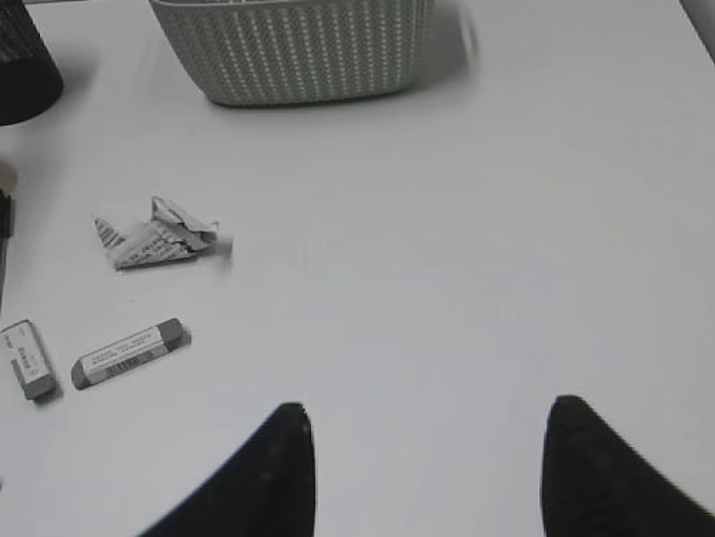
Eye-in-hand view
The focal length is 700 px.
What direction, left or right, puts the gripper in line with the white label at pixel column 22, row 343?
Confirmed: left.
How far does the hand need to go straight ahead to be even with the white label at pixel column 22, row 343?
258 mm in the pointing direction.
What's the planar correction from the current tool axis to the basket at pixel column 256, row 50?
Move the gripper 114 mm left and 35 mm up.
Determine the axial distance between the fingertips and the basket at pixel column 256, row 50.
Close to 424 mm.
